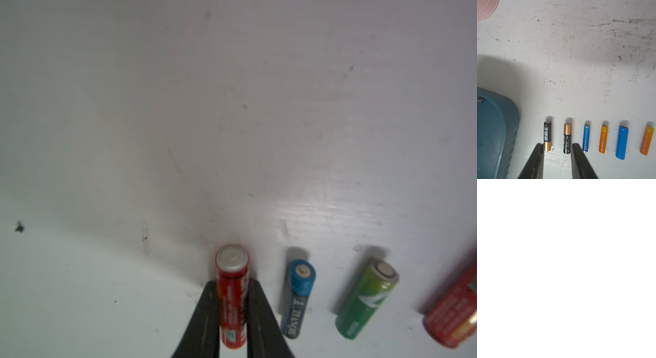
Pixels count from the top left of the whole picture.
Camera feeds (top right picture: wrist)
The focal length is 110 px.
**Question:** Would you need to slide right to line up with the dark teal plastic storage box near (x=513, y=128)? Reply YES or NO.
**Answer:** NO

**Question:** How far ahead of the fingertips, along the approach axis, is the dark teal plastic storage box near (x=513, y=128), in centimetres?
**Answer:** 8.1 centimetres

